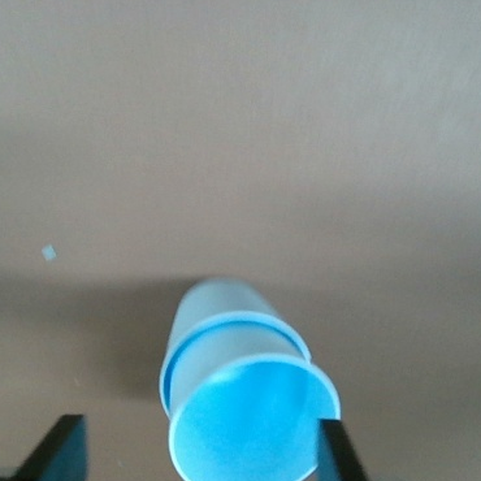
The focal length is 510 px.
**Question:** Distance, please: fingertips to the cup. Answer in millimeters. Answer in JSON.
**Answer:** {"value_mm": 95}

